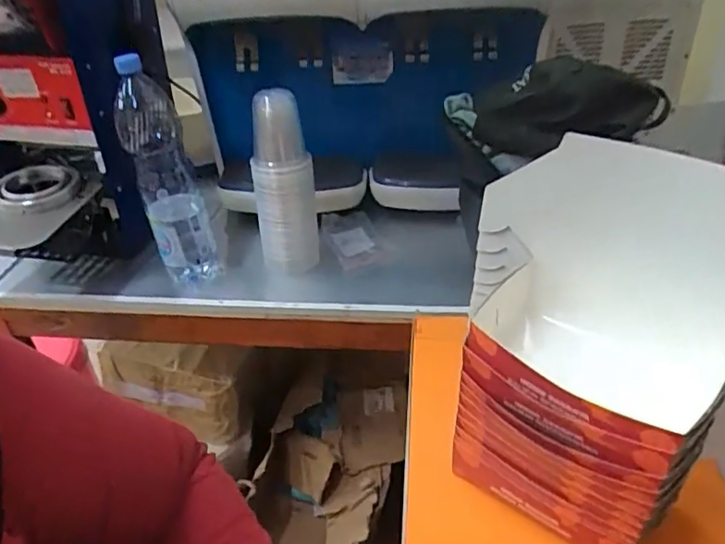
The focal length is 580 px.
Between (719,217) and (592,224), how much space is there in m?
0.102

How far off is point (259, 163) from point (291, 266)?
0.561 ft

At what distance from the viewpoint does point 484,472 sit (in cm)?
57.0

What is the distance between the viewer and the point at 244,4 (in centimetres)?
85.4

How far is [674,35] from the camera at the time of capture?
1.036 meters

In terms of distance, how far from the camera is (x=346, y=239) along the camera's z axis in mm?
982

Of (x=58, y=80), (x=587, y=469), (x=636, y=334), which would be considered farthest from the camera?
(x=58, y=80)

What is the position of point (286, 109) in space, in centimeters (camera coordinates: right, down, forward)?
(-11.4, -24.2, 85.9)

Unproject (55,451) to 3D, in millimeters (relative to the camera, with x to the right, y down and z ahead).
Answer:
(-184, 108, 343)

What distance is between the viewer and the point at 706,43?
1.092 meters

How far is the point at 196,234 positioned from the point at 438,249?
395mm

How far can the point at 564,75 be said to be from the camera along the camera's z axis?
68.4 cm

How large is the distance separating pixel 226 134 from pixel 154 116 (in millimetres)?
178

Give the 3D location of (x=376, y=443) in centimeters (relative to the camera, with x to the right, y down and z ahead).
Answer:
(3.1, 37.7, 127.1)

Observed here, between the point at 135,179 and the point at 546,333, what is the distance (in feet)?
2.038

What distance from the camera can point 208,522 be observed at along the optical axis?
0.346 meters

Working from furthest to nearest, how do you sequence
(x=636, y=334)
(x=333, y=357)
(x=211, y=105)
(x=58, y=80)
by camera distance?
(x=333, y=357) → (x=211, y=105) → (x=58, y=80) → (x=636, y=334)

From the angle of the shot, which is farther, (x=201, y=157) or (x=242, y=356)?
(x=242, y=356)

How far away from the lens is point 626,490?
449 millimetres

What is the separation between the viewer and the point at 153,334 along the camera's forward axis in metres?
0.898

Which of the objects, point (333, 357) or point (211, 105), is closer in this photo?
point (211, 105)

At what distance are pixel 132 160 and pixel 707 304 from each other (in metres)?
0.729

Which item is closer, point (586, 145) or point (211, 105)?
point (586, 145)
